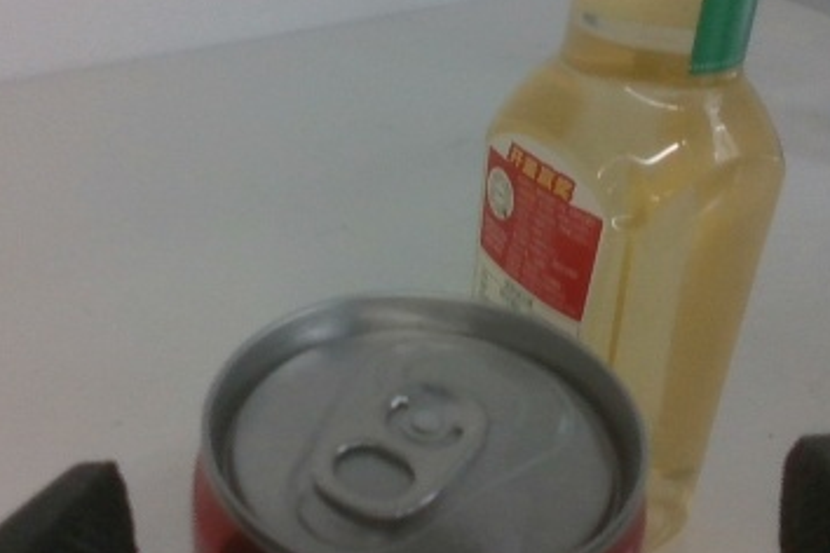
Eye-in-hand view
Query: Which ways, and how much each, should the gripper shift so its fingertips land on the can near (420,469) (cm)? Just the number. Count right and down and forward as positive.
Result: -0.6, -0.2, 0.7
